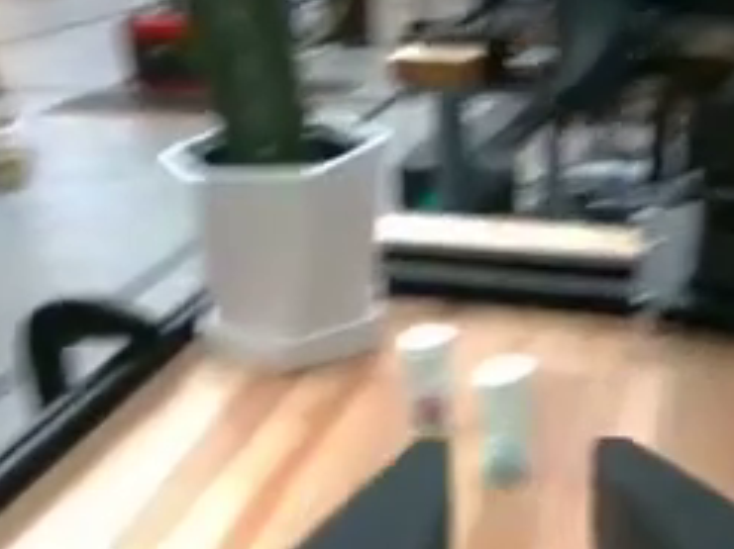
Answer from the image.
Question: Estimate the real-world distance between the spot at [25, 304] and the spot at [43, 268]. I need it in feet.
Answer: 1

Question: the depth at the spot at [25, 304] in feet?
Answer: 10

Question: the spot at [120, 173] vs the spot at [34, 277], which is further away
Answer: spot at [120, 173]

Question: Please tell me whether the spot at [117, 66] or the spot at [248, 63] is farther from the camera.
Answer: spot at [117, 66]

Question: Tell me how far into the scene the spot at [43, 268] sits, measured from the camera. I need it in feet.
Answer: 11

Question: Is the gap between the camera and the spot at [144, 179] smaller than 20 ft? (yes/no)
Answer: Yes

